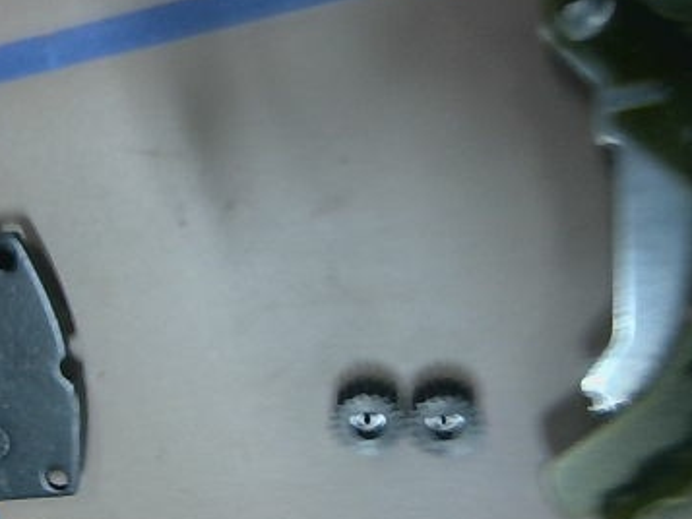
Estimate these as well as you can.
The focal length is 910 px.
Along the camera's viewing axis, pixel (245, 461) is 0.270 m out.
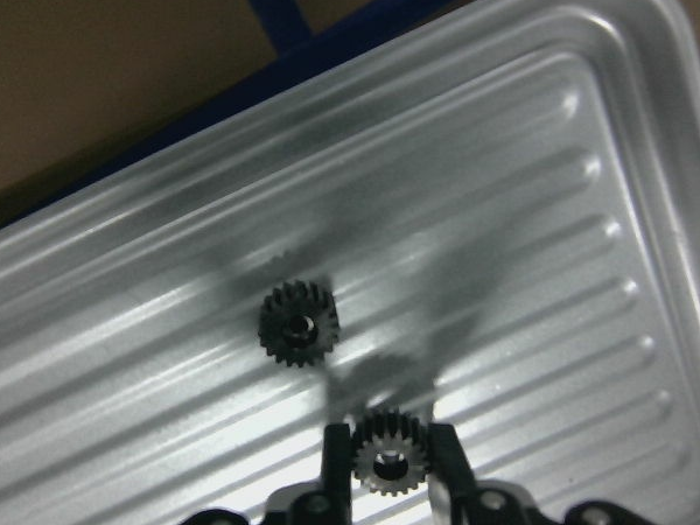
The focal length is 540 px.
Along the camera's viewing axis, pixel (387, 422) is 0.145 m out.
